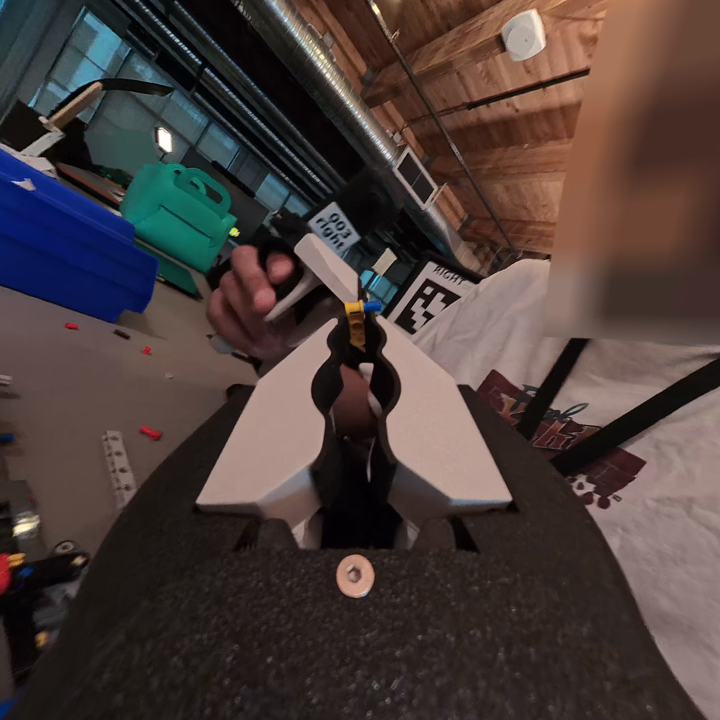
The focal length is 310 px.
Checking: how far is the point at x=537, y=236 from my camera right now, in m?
4.254 m
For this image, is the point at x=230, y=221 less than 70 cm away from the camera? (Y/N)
N
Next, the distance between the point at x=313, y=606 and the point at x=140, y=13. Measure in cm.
676.9 cm
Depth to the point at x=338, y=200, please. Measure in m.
0.261 m
